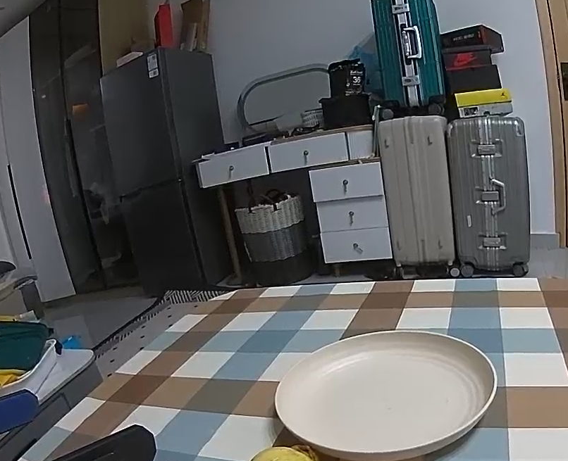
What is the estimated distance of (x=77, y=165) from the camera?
3100mm

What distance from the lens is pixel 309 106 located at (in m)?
2.723

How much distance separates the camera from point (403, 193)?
2.139 metres

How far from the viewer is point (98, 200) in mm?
3112

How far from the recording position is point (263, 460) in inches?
10.78

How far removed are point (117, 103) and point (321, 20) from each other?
137.9cm

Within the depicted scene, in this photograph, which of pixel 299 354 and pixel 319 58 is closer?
pixel 299 354

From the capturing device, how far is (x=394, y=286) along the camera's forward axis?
0.734 meters

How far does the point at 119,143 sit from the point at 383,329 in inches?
103.17

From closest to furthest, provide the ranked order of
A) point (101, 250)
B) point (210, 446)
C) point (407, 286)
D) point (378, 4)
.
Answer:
point (210, 446) → point (407, 286) → point (378, 4) → point (101, 250)

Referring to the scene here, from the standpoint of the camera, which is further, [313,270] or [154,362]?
[313,270]

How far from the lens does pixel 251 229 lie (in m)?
2.523

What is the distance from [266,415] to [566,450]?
29.5 cm

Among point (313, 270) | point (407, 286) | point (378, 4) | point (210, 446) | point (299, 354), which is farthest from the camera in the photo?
point (313, 270)

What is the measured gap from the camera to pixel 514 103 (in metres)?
2.249

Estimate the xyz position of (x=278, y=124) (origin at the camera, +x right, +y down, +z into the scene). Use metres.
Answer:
(-0.056, -0.706, 2.811)

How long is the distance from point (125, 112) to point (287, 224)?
52.67 inches

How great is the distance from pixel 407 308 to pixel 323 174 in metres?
1.725

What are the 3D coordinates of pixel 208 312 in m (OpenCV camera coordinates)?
(-0.142, 0.145, 0.787)

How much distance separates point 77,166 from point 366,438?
10.918ft

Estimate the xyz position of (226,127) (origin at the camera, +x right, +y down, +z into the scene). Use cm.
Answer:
(-41.8, -73.5, 299.0)

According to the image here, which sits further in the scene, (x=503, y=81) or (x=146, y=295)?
(x=146, y=295)

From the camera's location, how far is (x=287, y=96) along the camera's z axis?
2759 millimetres
